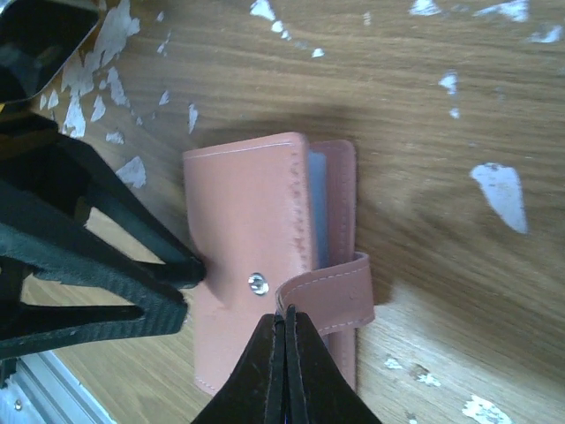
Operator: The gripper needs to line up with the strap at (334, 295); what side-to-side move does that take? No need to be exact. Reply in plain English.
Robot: It's 15 mm to the right.
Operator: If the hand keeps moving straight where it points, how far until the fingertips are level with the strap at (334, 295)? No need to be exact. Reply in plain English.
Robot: Approx. 14 mm.
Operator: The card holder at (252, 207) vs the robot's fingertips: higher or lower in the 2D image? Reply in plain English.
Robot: In the 2D image, the card holder at (252, 207) appears higher than the robot's fingertips.
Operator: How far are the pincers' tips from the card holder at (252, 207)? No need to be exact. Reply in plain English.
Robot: 46 mm.
